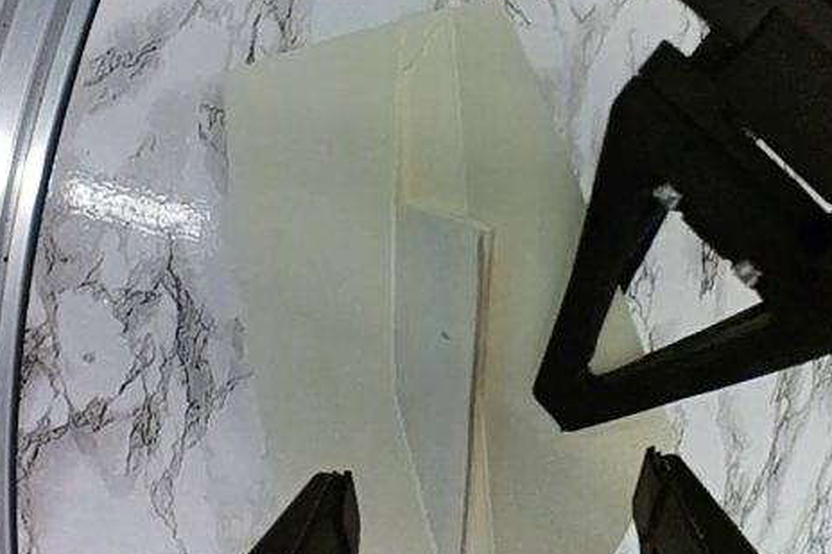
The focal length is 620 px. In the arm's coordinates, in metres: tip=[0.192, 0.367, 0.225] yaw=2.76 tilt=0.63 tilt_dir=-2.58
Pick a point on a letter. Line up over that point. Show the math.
Letter: at (442, 373)
Spot straight below the gripper: (309, 314)
Offset right in the picture ≈ 0.017 m
Offset up in the picture ≈ 0.004 m
Picture right, in the arm's axes = (cos(yaw), sin(yaw)) = (cos(2.76), sin(2.76)) = (-0.928, 0.372)
Picture up, in the arm's axes = (-sin(yaw), cos(yaw)) = (-0.372, -0.928)
Move = offset right × picture right + offset up × picture up = 0.017 × (-0.928, 0.372) + 0.004 × (-0.372, -0.928) = (-0.017, 0.003) m
New position = tip + move = (0.192, 0.367) + (-0.017, 0.003) = (0.175, 0.370) m
Distance to move = √((-0.017)² + 0.003²) = 0.017 m
Already lined up (within 0.02 m)? 0.017 < 0.02, so yes
